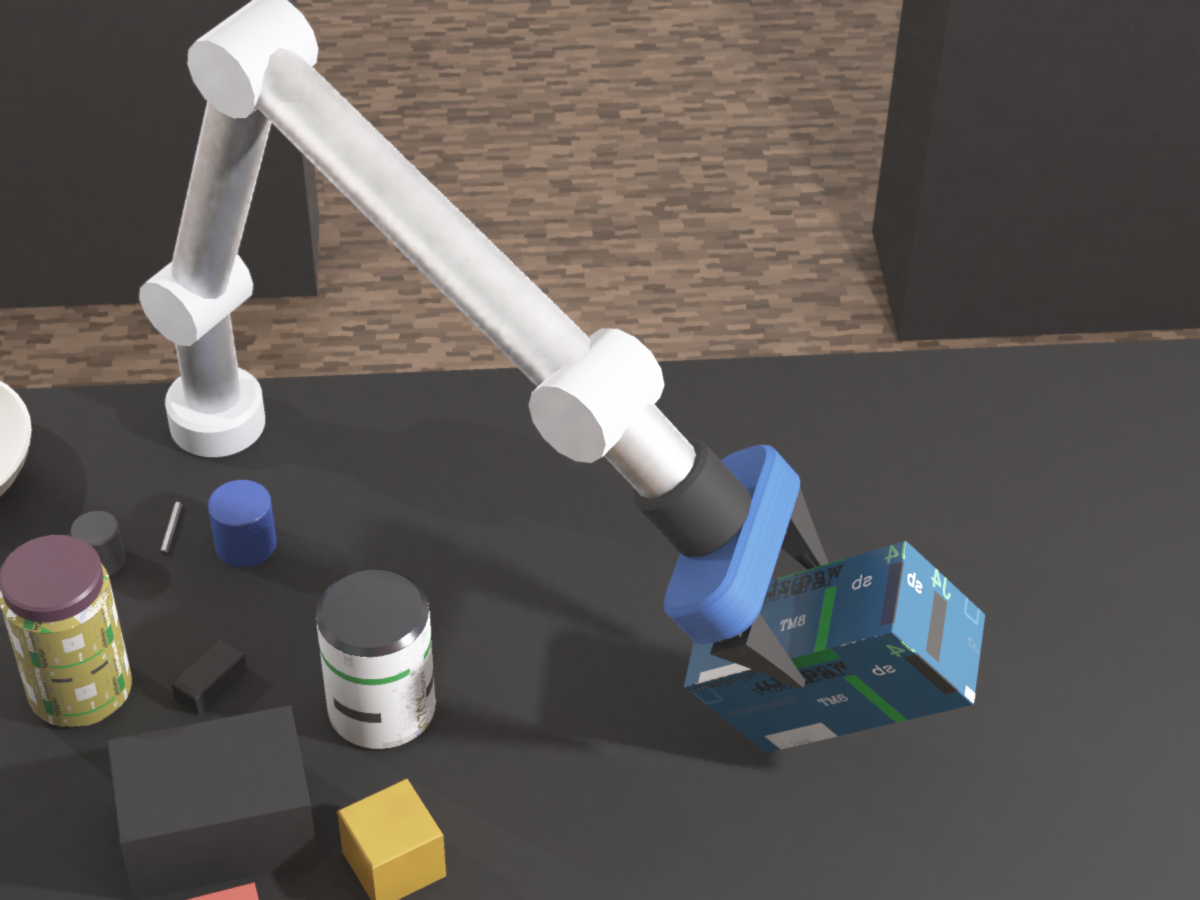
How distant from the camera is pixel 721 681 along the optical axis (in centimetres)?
142.1

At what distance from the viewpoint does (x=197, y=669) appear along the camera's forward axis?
1.53 meters

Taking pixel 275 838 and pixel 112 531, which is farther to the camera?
pixel 112 531

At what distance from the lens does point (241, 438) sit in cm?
168.8

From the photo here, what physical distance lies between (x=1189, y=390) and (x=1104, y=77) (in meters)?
0.97

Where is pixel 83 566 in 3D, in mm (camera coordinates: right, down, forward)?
(-338, 76, 1452)

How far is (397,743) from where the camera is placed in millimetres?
1506

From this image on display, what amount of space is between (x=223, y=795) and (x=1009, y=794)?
0.52 m

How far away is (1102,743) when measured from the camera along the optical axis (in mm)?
1523

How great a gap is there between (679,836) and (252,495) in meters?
0.40

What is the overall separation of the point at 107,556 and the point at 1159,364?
2.742 feet

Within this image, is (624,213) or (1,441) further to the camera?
(624,213)

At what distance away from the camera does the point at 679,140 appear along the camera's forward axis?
3.22 meters

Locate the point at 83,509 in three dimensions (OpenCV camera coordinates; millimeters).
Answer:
(-386, 44, 1659)

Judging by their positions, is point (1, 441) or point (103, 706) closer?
point (103, 706)

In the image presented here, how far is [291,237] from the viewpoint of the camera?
290.4 cm

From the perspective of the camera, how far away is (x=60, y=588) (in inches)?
56.66
